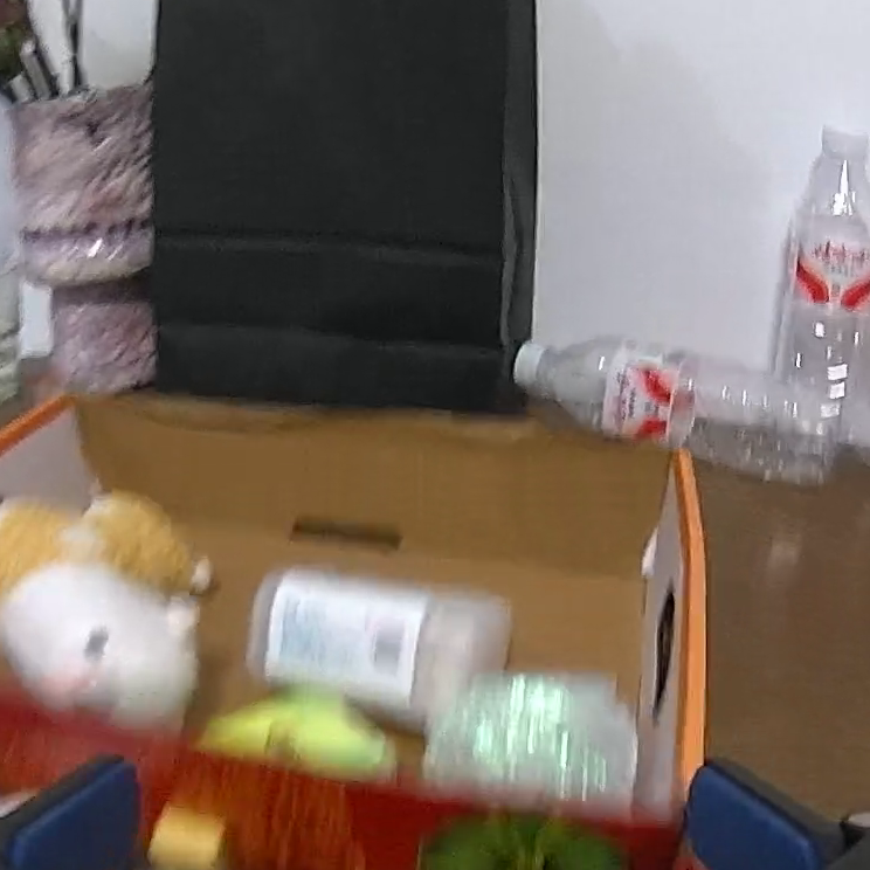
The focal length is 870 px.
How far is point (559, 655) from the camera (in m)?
0.378
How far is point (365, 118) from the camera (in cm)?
49.1
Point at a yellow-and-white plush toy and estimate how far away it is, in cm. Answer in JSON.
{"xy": [87, 615], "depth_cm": 30.0}
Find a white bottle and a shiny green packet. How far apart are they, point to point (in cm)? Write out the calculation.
White bottle: pixel (366, 626), depth ~ 30.7 cm
Shiny green packet: pixel (530, 722), depth ~ 25.5 cm
Gap across the image ~ 5.7 cm
Depth gap = 30.7 - 25.5 = 5.2 cm
Straight-line distance = sqrt(gap across the image**2 + depth gap**2) = sqrt(5.7**2 + 5.2**2) = 7.7 cm
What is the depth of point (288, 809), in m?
0.237
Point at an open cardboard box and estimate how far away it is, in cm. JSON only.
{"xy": [692, 605], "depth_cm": 28.4}
